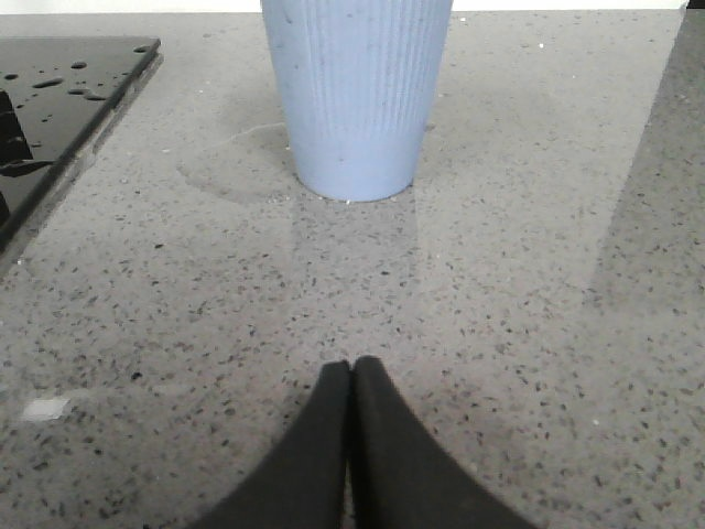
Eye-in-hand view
Of the spot at (270,217) and the spot at (57,363), the more remote from the camera is the spot at (270,217).
The spot at (293,197) sits 24.0 cm from the camera.
Between the spot at (96,120) and the spot at (397,224), the one closer to the camera is the spot at (397,224).
